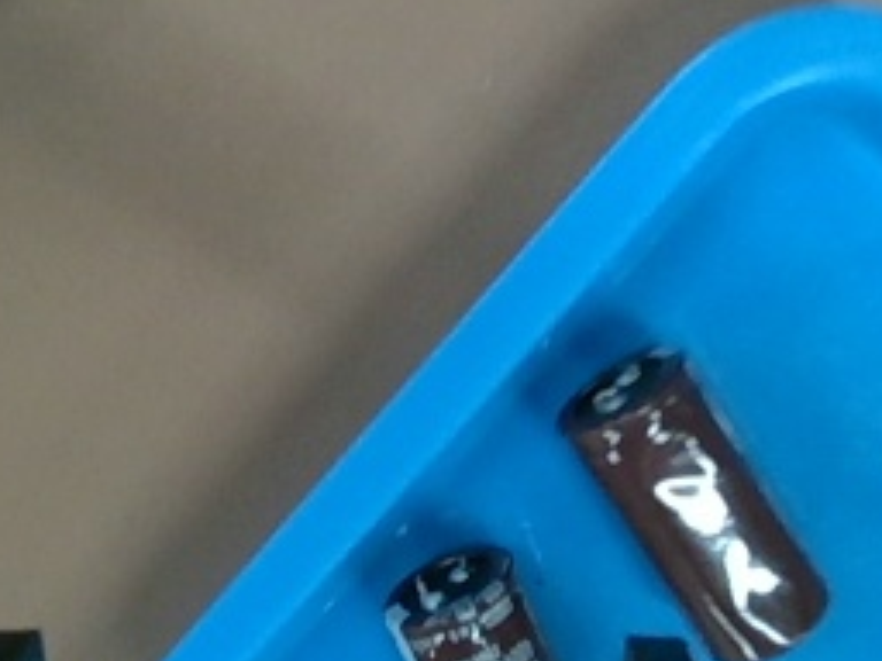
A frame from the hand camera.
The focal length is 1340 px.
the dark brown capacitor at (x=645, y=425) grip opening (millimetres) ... 25
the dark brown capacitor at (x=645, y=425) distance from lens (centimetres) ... 25.8
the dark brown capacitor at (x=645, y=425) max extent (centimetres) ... 6.5
